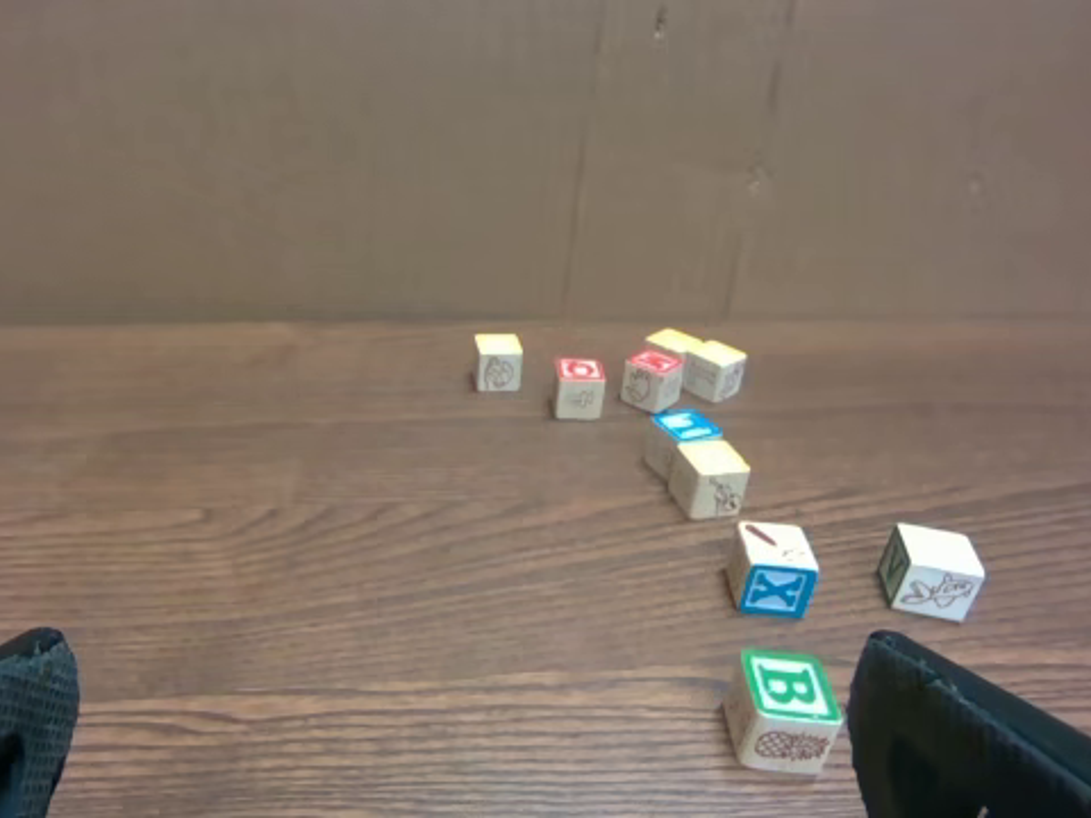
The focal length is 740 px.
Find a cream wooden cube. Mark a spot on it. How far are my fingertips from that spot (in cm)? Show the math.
Where the fingertips would meet: pixel (446, 672), depth ~ 9.5 cm
Cream wooden cube: pixel (710, 469), depth ~ 38.6 cm
Ahead = object depth - fingertip depth = 38.6 - 9.5 = 29.1 cm
Right of the fingertips ~ 13.5 cm
Down from the fingertips ~ -0.3 cm
Distance = sqrt(ahead**2 + right**2 + down**2) = sqrt(29.1**2 + 13.5**2 + (-0.3)**2) = 32.1 cm
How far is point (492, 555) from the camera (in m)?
0.368
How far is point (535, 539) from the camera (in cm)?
37.9
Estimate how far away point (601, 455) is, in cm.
45.0
